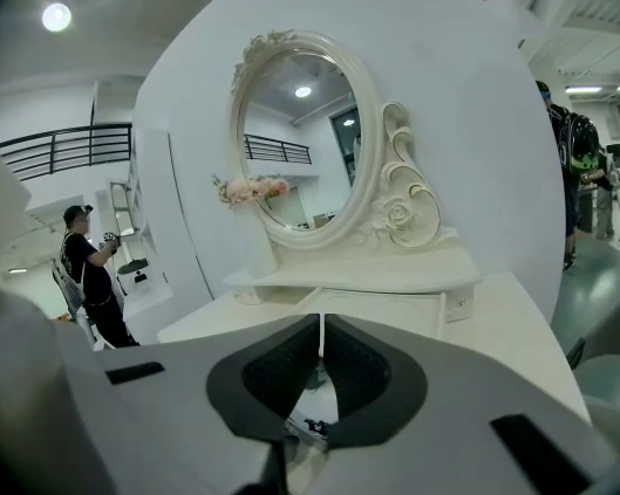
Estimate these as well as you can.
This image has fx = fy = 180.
Depth comparison between point (476, 345) and point (201, 232): which is farther?
1) point (476, 345)
2) point (201, 232)
2
Ranking point (169, 251) and point (403, 307) by distance from the camera, which comes out farther?
1) point (169, 251)
2) point (403, 307)
1
Checking: how far is point (332, 249) from my camera right now?
1) 18 inches
2) 36 inches
3) 5 inches
4) 9 inches
1
Is it the case that point (281, 176) lies farther from the camera than point (186, 172)?
1) Yes
2) No
2
How far is point (403, 307) to point (332, 249)?
1) 1 inch
2) 10 inches
3) 5 inches
4) 2 inches
2
Q: distance between point (186, 172) and point (169, 251)?
1) 20 inches
2) 37 inches
3) 6 inches
4) 11 inches
1
